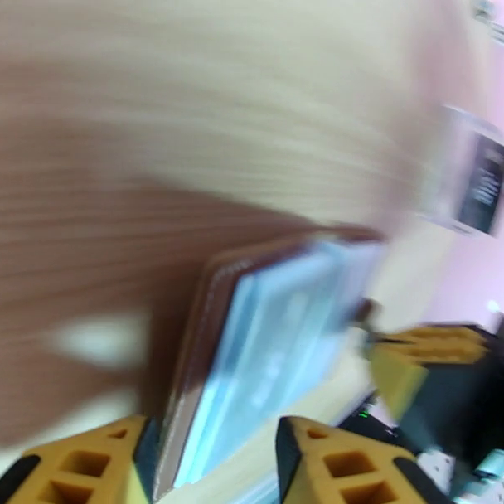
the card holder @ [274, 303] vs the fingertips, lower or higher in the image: higher
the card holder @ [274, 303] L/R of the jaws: right
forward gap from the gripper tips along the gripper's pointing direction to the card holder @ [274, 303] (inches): 1
